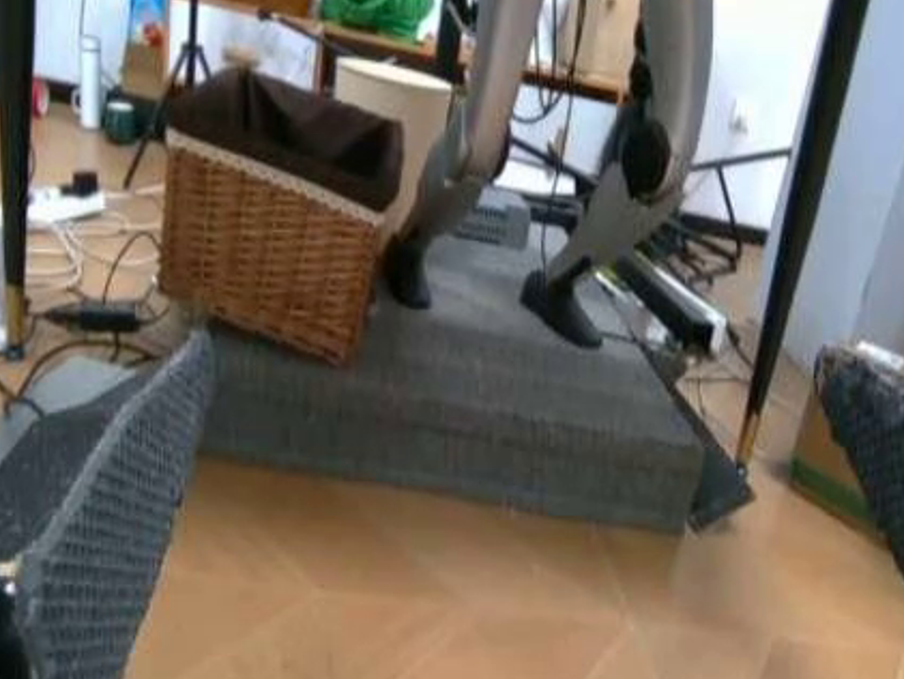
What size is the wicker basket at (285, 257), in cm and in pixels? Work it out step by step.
Actual size ≈ 29.7 cm
Endpoints: (163, 211), (369, 290)
Apparent size = sqrt((369 - 163)^2 + (290 - 211)^2) = 221 px
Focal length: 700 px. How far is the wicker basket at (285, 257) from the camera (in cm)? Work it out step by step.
Distance from the camera = focal length * actual size / apparent size = 700 * 29.7 / 221 = 94.1 cm
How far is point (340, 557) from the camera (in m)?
0.883
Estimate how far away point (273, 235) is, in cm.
97.1
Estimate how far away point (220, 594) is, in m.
0.795
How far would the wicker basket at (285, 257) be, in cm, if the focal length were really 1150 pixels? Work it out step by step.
Distance from the camera = focal length * actual size / apparent size = 1150 * 29.7 / 221 = 154.5 cm
